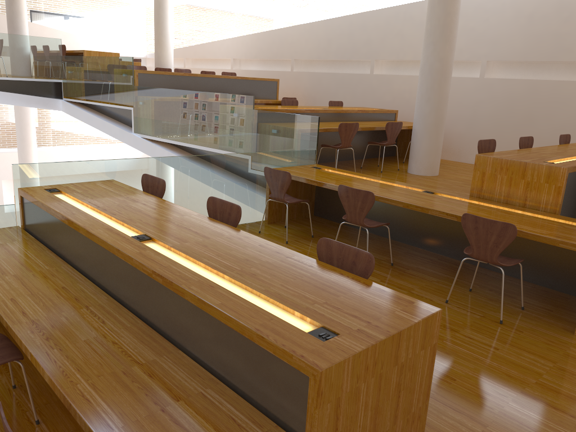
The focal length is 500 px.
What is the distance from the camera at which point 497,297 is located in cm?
383

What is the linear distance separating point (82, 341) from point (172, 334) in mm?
409

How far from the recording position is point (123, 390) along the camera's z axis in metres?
1.96

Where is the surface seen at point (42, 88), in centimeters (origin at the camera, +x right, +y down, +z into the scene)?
(-484, -251, 984)

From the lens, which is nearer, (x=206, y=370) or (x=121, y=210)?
(x=206, y=370)

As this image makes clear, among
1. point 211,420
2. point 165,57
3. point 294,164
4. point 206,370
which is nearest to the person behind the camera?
point 211,420

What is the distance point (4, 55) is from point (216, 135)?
195 inches

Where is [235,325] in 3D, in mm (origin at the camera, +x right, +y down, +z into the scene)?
(-201, 425, 1928)

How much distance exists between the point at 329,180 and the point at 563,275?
7.10ft

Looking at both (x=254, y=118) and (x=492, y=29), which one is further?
(x=492, y=29)

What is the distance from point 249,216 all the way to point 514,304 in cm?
278

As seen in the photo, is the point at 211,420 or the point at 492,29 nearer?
the point at 211,420

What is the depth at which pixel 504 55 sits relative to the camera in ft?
25.2

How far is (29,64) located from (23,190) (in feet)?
22.3

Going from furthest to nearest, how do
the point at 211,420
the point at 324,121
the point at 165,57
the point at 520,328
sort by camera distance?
the point at 165,57 > the point at 324,121 > the point at 520,328 > the point at 211,420

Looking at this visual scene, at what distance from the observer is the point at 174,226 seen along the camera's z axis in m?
3.06

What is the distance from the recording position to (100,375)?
2051 millimetres

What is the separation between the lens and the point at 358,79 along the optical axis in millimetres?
9737

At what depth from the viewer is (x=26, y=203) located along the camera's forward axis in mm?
3759

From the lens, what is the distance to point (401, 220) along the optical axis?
5.03 meters

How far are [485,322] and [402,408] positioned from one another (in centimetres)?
158

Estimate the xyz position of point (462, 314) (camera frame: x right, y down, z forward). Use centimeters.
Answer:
(123, 69, 350)

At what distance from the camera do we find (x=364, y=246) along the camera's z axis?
192 inches
